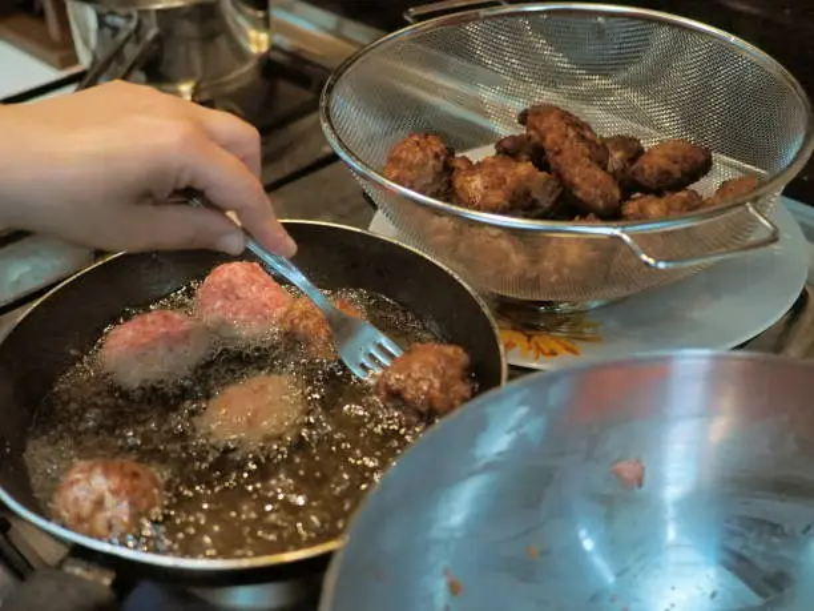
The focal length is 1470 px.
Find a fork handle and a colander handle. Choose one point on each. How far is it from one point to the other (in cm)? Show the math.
Fork handle: at (271, 260), depth: about 73.4 cm
Colander handle: at (708, 256), depth: about 70.5 cm
Difference in the image plane: about 21.1 cm
Depth difference = 73.4 - 70.5 = 2.9 cm
Straight-line distance = sqrt(difference in the image plane^2 + depth difference^2) = sqrt(21.1^2 + 2.9^2) = 21.3 cm
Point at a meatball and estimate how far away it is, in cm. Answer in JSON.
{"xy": [504, 187], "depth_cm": 77.0}
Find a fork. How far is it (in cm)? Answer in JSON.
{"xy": [342, 325], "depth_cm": 73.3}
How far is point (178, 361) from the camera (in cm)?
73.4
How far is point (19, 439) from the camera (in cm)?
69.4
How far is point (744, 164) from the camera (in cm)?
86.7
